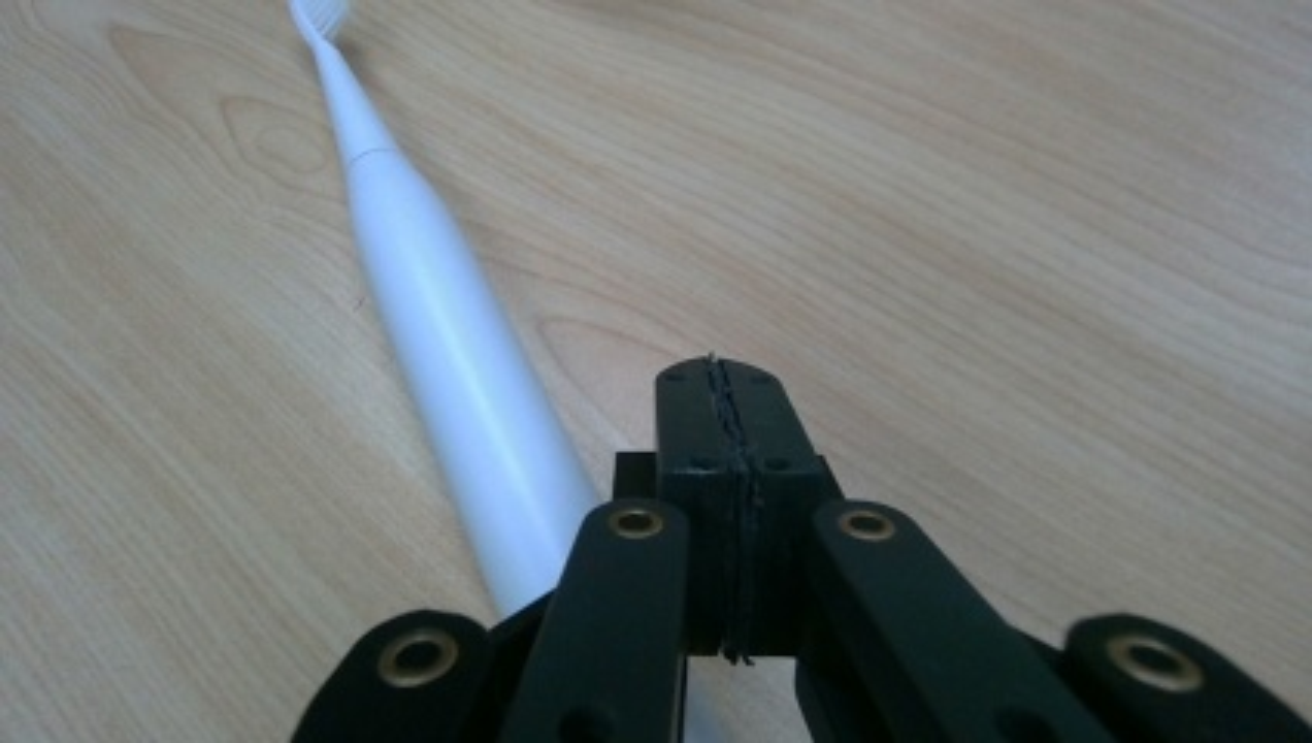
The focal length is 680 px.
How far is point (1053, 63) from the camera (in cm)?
20.3
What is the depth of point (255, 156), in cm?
18.8
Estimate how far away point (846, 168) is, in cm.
18.3
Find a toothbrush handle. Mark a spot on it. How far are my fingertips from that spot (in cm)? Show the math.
Where the fingertips would meet: pixel (708, 410), depth: about 11.2 cm
Toothbrush handle: pixel (521, 487), depth: about 10.7 cm
Forward = object depth - fingertip depth = 10.7 - 11.2 = -0.5 cm
Right of the fingertips: about -3.0 cm
Down from the fingertips: about 1.2 cm
Distance = sqrt(forward^2 + right^2 + down^2) = sqrt((-0.5)^2 + (-3.0)^2 + 1.2^2) = 3.3 cm
